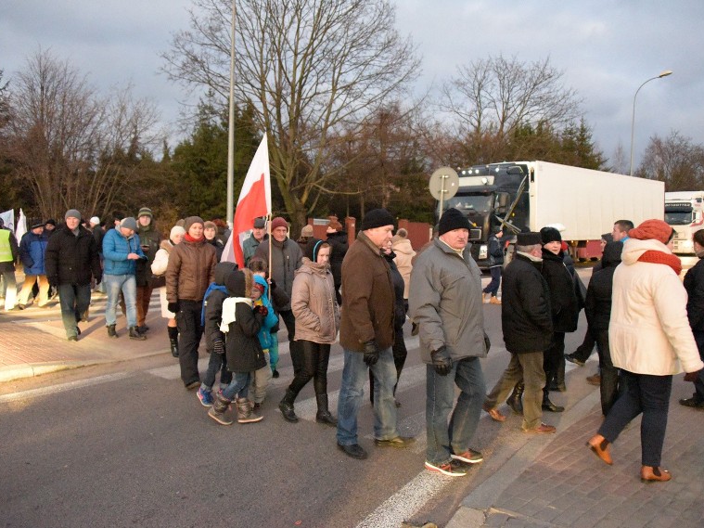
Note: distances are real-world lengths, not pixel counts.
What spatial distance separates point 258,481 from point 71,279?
5604mm

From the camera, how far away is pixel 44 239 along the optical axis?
11907mm

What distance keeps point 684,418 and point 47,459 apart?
19.0ft

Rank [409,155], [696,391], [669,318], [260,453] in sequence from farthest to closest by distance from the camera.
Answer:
[409,155] → [696,391] → [260,453] → [669,318]

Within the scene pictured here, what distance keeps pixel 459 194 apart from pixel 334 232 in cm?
1479

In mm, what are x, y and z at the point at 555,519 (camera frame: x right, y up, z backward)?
(1249, -1568, -3632)

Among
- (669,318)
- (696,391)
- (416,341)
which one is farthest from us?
(416,341)

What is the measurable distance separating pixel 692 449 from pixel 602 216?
2515 centimetres

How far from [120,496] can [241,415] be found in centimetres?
168

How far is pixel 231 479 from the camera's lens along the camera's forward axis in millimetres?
4366

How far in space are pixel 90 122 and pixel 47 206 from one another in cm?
327

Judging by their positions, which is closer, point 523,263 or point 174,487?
point 174,487

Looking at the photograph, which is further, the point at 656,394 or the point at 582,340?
the point at 582,340

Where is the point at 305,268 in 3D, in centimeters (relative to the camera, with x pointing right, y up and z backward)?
(-43, -4, -541)

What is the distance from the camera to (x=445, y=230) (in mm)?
4449

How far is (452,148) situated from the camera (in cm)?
4023

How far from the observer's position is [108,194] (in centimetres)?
2291

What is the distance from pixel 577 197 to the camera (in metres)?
25.6

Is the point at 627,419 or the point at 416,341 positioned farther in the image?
the point at 416,341

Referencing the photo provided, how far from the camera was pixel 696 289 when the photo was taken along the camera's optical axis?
5979mm

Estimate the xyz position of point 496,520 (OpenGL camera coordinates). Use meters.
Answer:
(0.89, -1.58, -3.63)

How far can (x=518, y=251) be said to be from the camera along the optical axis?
5.31m

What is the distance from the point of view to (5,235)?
11152 millimetres
